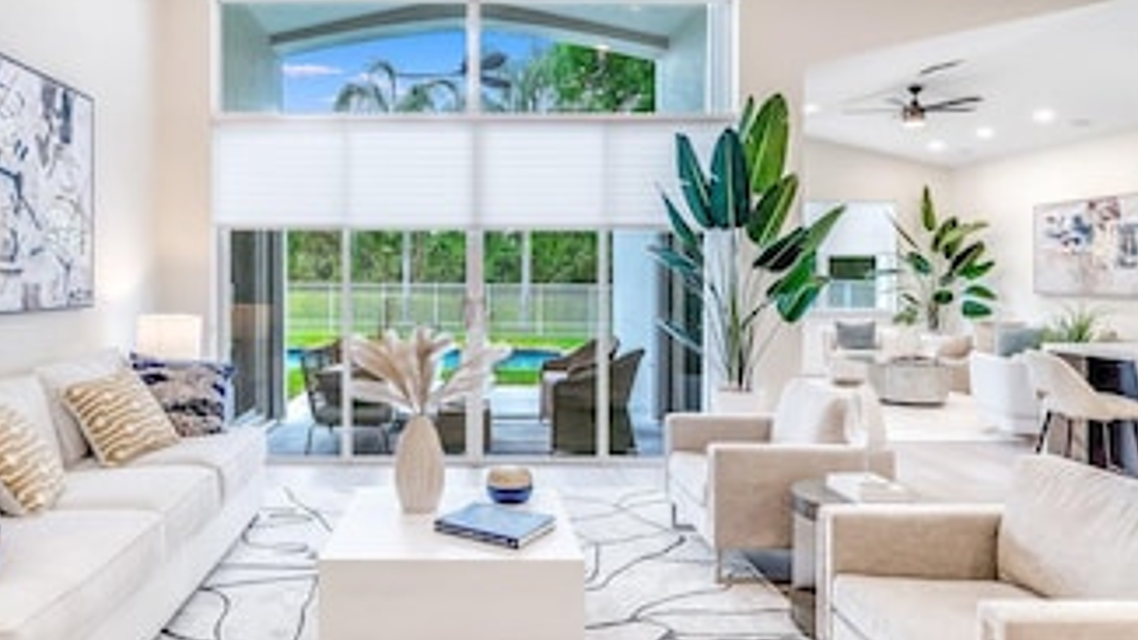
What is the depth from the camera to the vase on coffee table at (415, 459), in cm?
345.7
